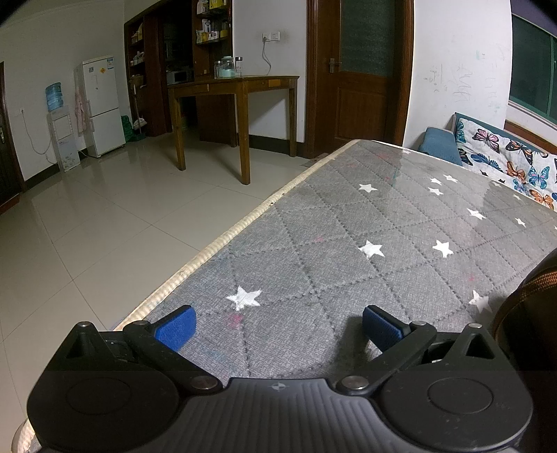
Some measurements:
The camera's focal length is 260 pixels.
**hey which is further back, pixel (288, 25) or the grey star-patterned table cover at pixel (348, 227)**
pixel (288, 25)

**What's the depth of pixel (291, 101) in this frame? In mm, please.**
2011 mm

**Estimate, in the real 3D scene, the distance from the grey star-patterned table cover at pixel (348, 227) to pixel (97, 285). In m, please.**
1.274 m

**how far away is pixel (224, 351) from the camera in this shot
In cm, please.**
13.8 cm

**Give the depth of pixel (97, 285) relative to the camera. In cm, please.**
103.9 cm

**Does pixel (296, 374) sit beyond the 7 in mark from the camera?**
nope

